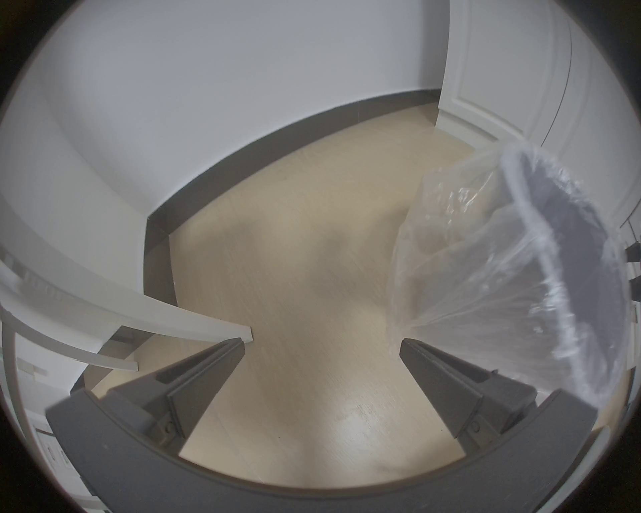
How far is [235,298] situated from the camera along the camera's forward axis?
1.032ft

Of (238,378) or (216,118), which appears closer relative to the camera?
(238,378)

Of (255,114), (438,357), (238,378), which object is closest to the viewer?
(438,357)

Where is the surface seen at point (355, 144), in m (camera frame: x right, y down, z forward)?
(0.113, -0.372, 0.500)

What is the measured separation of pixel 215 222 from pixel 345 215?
1.131ft

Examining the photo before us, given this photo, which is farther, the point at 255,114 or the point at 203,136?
the point at 255,114

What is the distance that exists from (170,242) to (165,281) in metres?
0.16

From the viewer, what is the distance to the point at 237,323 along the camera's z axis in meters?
0.29

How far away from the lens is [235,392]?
0.23 metres

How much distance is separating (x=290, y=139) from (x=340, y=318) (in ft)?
1.77

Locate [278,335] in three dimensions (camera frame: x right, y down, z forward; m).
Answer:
(-0.074, 0.133, 0.274)

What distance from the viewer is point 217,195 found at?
0.47 metres

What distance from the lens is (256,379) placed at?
9.53 inches

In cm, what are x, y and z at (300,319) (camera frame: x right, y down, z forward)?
(-3.5, 10.5, 28.2)

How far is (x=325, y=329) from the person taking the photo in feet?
0.88

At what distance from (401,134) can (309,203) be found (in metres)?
0.47

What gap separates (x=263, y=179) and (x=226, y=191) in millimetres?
126

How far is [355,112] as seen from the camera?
1.733 ft

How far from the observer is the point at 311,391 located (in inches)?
8.89

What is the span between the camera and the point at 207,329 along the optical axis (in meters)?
0.18

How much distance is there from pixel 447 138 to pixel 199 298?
954 millimetres

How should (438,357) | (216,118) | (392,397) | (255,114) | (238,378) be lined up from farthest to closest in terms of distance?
1. (255,114)
2. (216,118)
3. (238,378)
4. (392,397)
5. (438,357)
